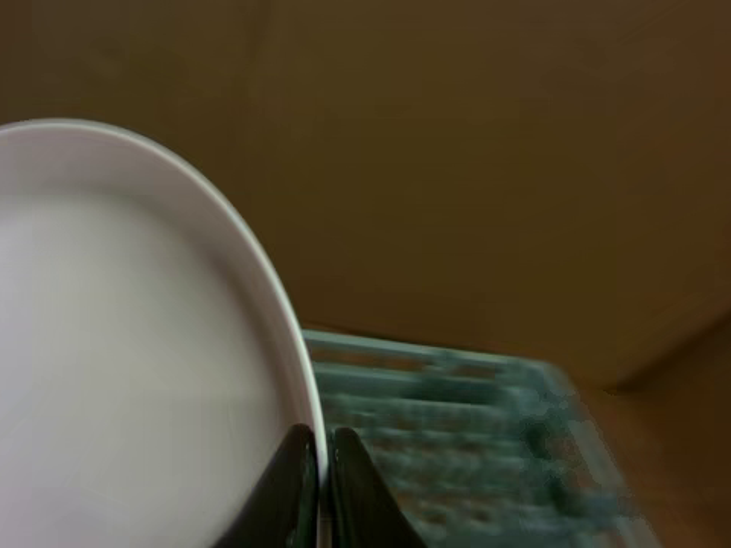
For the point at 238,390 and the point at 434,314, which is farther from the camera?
the point at 434,314

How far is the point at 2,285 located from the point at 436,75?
0.343 meters

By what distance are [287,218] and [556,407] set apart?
34.3 centimetres

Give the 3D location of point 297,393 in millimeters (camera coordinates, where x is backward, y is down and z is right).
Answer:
(-111, 27, -15)

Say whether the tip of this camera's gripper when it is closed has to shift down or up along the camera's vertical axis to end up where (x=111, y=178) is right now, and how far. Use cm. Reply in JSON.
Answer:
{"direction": "up", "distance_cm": 6.1}

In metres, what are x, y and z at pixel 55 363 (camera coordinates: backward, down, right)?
(-0.118, 0.023, -0.079)

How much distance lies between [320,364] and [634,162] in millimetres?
348

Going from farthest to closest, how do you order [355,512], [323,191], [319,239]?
1. [319,239]
2. [323,191]
3. [355,512]

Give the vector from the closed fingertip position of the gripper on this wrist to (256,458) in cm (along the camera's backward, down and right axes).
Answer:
(-1.4, 0.7, -1.5)

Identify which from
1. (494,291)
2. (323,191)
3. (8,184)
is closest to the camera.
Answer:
(8,184)

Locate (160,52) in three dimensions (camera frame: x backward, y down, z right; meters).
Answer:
(-0.342, -0.160, -0.148)

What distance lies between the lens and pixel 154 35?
333 millimetres

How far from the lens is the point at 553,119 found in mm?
434

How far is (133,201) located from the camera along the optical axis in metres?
0.128

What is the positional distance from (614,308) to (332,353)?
392 mm

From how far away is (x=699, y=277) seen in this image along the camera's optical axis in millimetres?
626

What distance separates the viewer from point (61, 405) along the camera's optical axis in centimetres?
11.5

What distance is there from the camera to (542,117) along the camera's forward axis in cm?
43.1

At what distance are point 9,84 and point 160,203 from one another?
1.049ft

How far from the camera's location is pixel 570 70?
1.322 ft

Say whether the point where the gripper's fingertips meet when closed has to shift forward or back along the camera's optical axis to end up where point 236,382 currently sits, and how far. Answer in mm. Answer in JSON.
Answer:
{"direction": "forward", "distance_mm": 20}

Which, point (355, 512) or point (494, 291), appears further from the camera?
point (494, 291)

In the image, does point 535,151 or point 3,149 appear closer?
point 3,149

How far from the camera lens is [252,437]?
110mm

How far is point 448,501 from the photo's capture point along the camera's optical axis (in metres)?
0.482

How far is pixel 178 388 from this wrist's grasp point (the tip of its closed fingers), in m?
0.041

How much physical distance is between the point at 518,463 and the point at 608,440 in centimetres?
22.2
